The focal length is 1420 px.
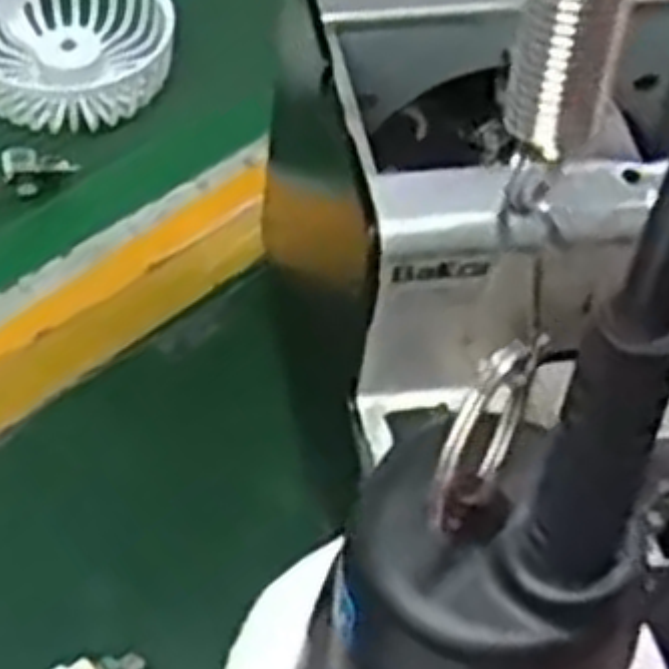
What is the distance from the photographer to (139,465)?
1.570 ft

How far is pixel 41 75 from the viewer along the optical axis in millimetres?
573

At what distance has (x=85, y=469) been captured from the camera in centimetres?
47.7

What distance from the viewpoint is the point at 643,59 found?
44.5cm

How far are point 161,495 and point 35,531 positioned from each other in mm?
43

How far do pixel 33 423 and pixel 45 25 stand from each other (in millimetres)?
198

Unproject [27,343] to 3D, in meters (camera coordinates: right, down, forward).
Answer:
(-0.109, 0.003, 0.497)

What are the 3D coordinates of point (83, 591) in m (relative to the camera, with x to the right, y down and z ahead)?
(-0.080, 0.082, 0.452)

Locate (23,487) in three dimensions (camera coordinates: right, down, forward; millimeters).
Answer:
(-103, 51, 468)

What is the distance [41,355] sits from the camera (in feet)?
1.62

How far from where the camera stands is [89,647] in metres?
0.44

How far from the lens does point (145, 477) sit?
0.48m

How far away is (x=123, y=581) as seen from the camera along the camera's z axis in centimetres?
45.6

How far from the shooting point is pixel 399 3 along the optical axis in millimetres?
405

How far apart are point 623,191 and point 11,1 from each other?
326 mm
